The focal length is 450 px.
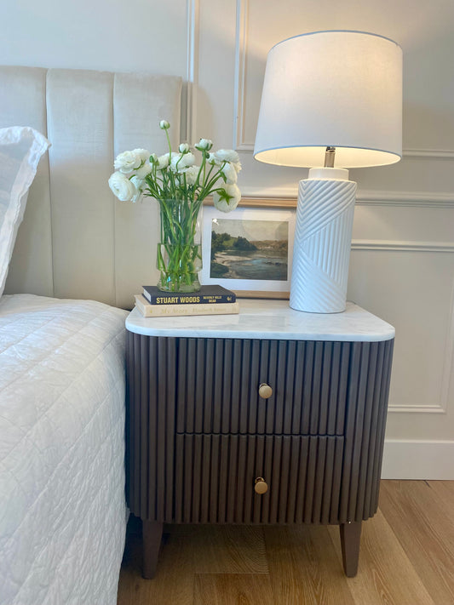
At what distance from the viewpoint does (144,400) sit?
3.40 ft

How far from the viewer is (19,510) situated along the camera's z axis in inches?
22.2

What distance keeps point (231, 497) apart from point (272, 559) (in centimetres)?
28

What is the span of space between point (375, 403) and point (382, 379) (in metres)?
0.06

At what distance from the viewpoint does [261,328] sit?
1038mm

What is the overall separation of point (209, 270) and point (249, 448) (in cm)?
63

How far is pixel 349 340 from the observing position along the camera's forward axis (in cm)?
103

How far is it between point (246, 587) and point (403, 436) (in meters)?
0.81

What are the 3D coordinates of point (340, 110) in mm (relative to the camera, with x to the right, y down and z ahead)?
(264, -449, 1049)

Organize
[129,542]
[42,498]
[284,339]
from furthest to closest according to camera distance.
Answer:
[129,542] → [284,339] → [42,498]

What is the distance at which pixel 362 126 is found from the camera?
3.46ft

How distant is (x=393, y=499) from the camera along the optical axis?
1.51 metres

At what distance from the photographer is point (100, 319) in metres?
1.14

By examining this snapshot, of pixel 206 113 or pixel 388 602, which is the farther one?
pixel 206 113

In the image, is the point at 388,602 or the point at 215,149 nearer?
the point at 388,602

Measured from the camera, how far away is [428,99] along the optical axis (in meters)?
1.44

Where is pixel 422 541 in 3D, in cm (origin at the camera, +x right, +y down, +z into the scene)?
(57, 70, 131)

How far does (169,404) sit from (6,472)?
50 centimetres

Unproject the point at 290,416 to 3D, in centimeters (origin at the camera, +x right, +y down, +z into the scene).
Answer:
(15, 27, 106)

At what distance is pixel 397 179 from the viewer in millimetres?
1487

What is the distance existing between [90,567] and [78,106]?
1.16 m

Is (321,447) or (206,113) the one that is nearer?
(321,447)

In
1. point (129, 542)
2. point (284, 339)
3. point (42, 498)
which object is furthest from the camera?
point (129, 542)
